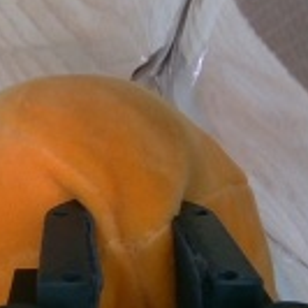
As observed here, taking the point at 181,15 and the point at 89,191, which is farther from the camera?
the point at 181,15

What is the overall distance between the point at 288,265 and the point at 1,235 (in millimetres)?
169

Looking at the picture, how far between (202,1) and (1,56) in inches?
4.05

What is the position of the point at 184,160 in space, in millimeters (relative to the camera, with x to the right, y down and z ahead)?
(7, 2, 120)

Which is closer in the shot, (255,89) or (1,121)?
(1,121)

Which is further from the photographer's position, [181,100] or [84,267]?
[181,100]

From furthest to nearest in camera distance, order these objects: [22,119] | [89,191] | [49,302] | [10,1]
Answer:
1. [10,1]
2. [22,119]
3. [89,191]
4. [49,302]

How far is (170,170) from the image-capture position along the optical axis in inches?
4.36

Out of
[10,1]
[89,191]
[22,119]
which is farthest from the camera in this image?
[10,1]

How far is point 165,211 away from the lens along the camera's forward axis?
9.9 centimetres

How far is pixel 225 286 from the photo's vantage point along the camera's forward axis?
0.248 ft

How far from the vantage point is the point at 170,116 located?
0.449 feet

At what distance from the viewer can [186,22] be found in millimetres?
259

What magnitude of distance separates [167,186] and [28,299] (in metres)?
0.039

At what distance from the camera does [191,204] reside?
0.112 m

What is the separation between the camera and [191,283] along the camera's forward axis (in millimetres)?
82

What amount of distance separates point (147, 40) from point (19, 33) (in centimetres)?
6.3

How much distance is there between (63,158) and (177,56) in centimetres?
15.7

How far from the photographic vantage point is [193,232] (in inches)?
3.61

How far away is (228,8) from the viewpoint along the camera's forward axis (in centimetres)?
26.3

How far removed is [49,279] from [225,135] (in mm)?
187

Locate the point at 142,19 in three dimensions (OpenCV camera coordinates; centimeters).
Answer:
(-0.7, -6.5, 25.6)

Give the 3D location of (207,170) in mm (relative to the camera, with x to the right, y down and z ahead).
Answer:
(13, 4, 132)
